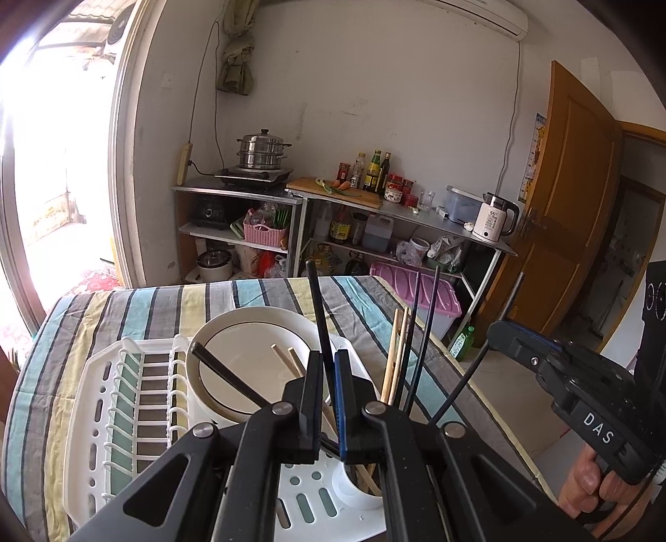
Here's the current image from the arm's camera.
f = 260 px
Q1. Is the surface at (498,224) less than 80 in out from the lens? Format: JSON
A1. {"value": true}

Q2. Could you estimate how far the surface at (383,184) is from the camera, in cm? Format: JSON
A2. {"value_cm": 138}

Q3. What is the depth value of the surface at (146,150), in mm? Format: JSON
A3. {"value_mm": 816}

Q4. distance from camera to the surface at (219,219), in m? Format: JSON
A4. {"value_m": 1.30}

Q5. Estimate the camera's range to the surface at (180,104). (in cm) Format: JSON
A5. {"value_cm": 86}

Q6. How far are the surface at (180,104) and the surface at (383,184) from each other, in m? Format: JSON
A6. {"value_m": 1.23}

